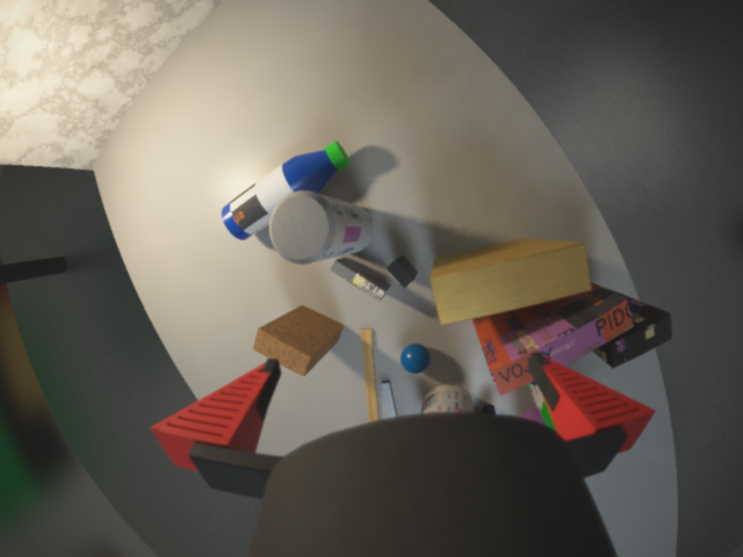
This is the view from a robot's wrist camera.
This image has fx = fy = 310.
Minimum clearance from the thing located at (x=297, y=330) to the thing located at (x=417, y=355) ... 7 cm
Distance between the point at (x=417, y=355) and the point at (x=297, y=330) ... 12 cm
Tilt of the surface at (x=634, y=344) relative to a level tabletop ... 0 deg
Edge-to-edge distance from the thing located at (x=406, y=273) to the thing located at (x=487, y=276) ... 2 cm
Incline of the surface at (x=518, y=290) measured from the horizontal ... 0 deg
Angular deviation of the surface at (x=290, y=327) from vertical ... 0 deg
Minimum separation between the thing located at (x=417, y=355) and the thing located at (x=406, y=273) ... 7 cm
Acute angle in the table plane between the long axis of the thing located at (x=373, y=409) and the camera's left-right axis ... 86 deg
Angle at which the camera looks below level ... 75 deg
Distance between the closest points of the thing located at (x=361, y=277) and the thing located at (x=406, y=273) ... 2 cm
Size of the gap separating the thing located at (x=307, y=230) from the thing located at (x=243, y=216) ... 2 cm
